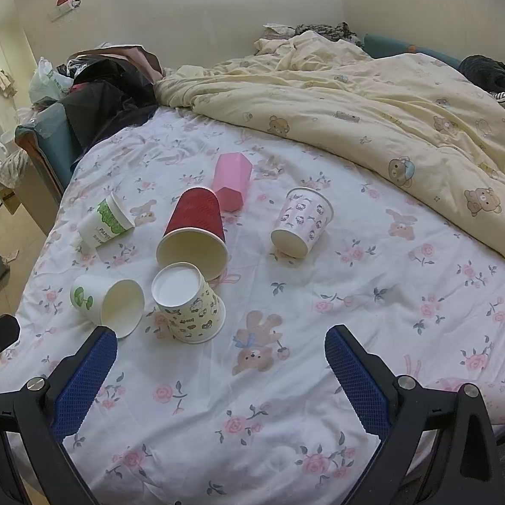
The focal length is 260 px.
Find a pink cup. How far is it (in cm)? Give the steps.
Position in the image: (232, 171)
Edge pixels: (213, 178), (248, 185)
Apparent span = sqrt((248 - 213)^2 + (185 - 178)^2) = 36 px
Actual span ≈ 5.8 cm
Distance = focal length * actual span / apparent span = 260 * 5.8 / 36 = 41.9 cm
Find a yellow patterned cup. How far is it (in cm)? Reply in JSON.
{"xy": [194, 312], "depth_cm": 25.2}
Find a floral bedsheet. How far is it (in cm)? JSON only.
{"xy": [272, 445], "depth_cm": 18.3}
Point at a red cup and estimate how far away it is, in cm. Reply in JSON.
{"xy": [194, 235], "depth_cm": 29.4}
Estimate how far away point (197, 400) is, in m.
0.232
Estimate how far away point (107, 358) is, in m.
0.101
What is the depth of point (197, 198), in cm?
35.4
